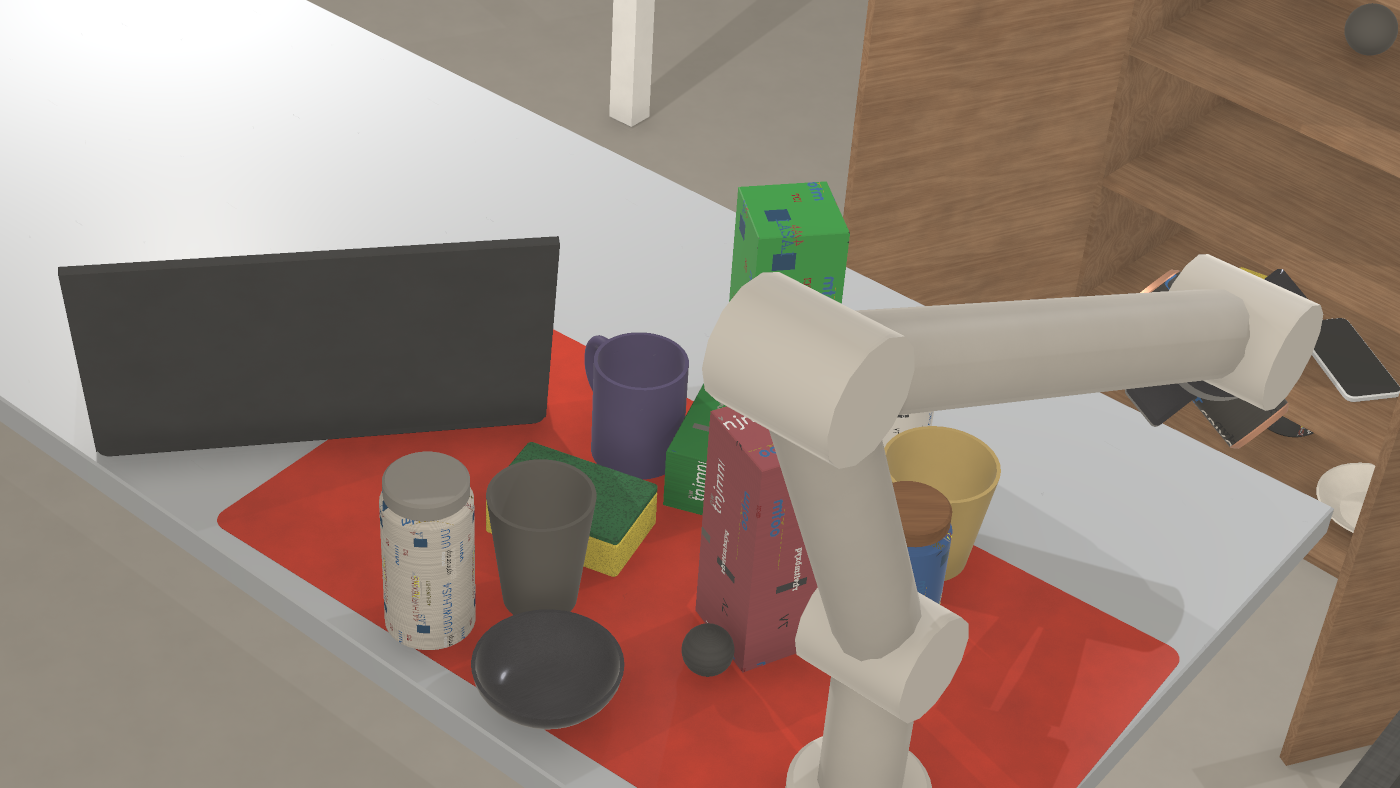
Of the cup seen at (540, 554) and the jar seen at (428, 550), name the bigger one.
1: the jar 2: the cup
1
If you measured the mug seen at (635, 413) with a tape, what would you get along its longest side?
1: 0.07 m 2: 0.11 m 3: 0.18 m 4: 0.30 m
2
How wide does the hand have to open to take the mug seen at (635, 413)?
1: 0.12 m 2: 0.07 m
2
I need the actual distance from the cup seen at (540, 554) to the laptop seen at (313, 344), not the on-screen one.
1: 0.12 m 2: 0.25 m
2
